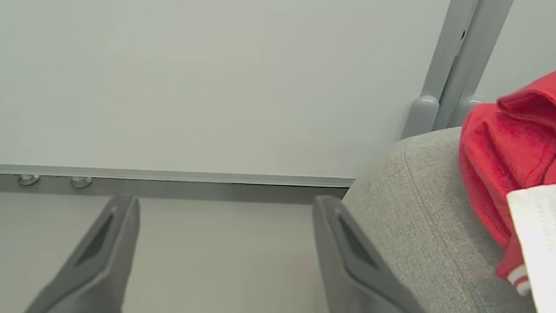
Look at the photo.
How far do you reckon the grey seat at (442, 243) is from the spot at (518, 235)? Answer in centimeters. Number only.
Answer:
8.5
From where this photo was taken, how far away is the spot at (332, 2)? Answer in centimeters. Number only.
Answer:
58.9
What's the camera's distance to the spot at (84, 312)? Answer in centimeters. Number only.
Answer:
7.3
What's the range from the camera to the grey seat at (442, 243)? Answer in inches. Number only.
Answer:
12.1
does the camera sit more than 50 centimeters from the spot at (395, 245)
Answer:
Nope.
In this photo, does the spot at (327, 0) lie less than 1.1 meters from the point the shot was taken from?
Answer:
Yep.
